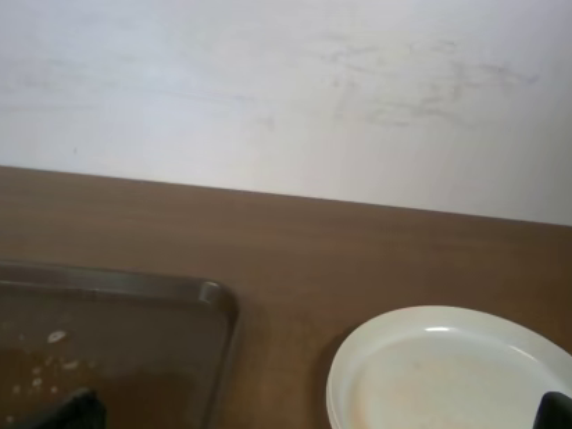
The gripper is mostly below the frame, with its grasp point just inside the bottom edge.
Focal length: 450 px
The off-center distance of the plate at pixel column 446, row 372 from the gripper centerline is 9.4 cm to the right.
To reach the tray at pixel column 4, row 333, the hand has to go left.
Along the gripper's pointing direction, the plate at pixel column 446, row 372 lies ahead of the fingertips by 19.3 cm.
